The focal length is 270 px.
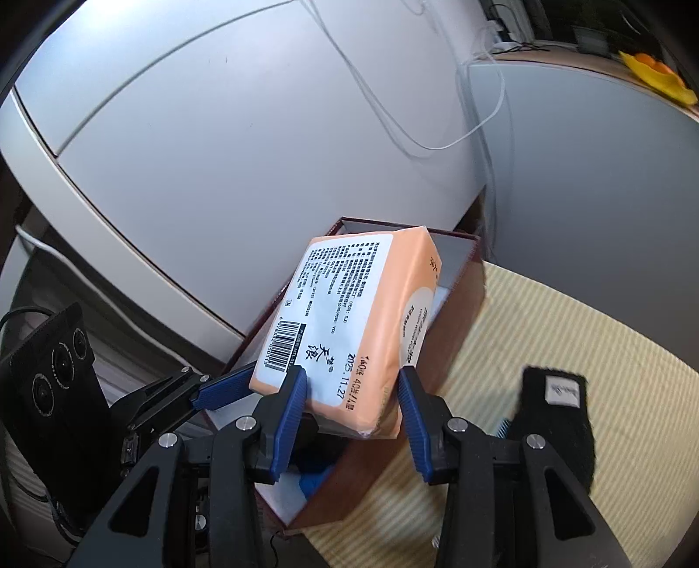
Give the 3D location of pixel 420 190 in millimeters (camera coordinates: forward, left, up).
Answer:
(412, -118, 188)

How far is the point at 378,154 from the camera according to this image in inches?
12.94

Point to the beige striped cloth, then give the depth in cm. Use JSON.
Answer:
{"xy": [568, 332], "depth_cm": 20.9}

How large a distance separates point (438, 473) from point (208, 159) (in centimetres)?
28.3

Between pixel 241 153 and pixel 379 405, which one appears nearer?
pixel 379 405

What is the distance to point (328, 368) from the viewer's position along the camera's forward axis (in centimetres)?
11.5

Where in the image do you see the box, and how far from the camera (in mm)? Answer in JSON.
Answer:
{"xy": [463, 315], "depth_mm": 237}

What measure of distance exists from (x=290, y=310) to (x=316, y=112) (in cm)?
24.6

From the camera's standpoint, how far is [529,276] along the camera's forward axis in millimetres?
673

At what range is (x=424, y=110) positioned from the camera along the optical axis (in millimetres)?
343

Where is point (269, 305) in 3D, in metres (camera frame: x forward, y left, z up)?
(0.307, 0.093, -0.002)

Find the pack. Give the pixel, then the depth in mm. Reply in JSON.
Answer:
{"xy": [350, 323], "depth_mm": 118}

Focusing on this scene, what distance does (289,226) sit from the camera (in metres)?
0.295

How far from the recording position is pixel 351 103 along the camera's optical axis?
26.9 centimetres

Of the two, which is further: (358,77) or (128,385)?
(128,385)

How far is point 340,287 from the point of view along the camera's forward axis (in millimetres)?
130

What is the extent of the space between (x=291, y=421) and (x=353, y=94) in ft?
1.155

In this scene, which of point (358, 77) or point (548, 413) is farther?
point (358, 77)

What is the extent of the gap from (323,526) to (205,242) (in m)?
0.315

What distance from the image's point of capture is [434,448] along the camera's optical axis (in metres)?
0.067

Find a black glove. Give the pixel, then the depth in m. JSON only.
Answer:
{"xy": [555, 420], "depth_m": 0.147}
